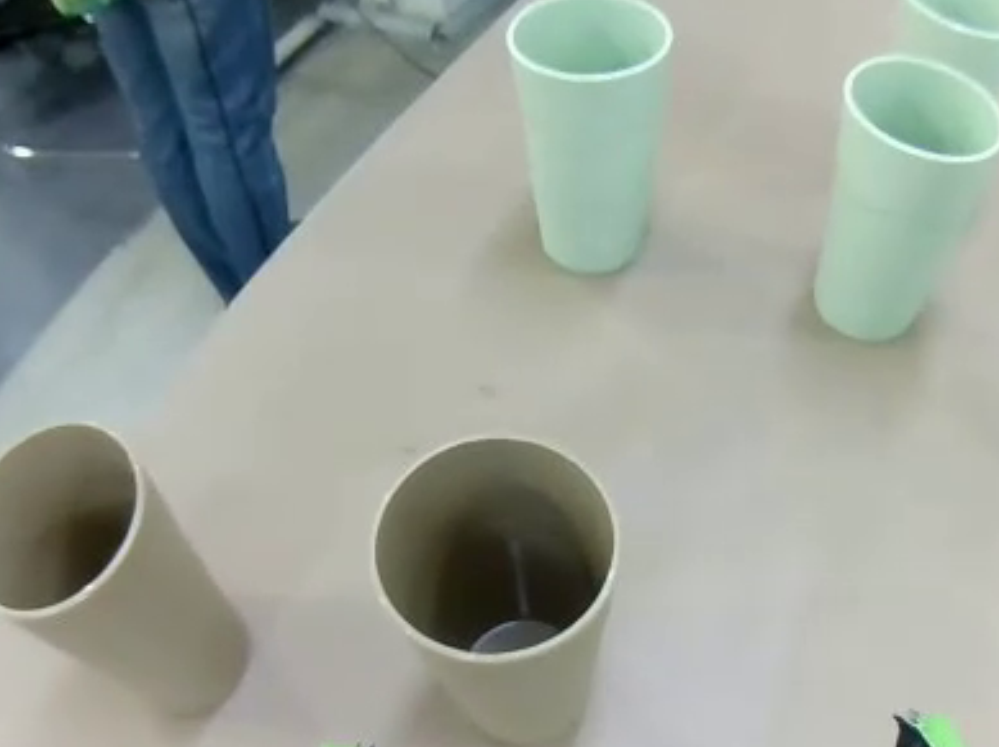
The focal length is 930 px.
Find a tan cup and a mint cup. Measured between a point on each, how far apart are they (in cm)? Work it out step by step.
Tan cup: pixel (119, 604), depth ≈ 32.8 cm
Mint cup: pixel (586, 50), depth ≈ 49.9 cm
Difference across the image ≈ 34.9 cm
Depth difference = 49.9 - 32.8 = 17.1 cm
Straight-line distance = √(difference across the image² + depth difference²) = √(34.9² + 17.1²) = 38.9 cm
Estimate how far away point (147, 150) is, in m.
1.332
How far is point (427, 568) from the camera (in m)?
0.366
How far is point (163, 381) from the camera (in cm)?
167.4
